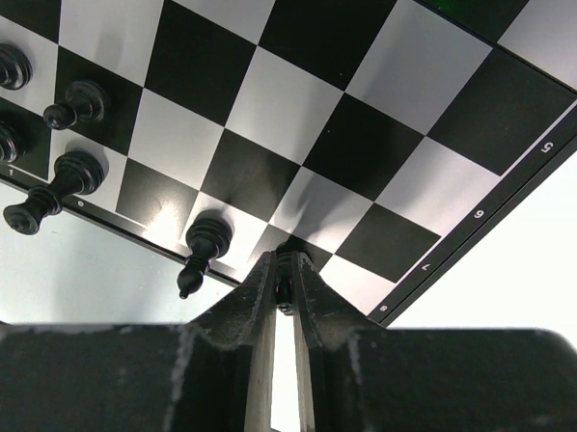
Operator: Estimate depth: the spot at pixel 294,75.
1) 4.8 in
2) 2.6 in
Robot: 1
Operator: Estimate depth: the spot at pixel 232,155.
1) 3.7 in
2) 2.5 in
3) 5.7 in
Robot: 3
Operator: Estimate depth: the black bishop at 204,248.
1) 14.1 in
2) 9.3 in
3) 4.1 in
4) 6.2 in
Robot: 4
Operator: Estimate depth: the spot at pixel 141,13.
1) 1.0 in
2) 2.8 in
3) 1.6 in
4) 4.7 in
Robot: 4
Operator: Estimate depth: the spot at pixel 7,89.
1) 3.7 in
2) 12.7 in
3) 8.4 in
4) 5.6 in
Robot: 4
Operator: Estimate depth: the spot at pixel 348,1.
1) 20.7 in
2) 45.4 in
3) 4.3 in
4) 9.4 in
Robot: 3
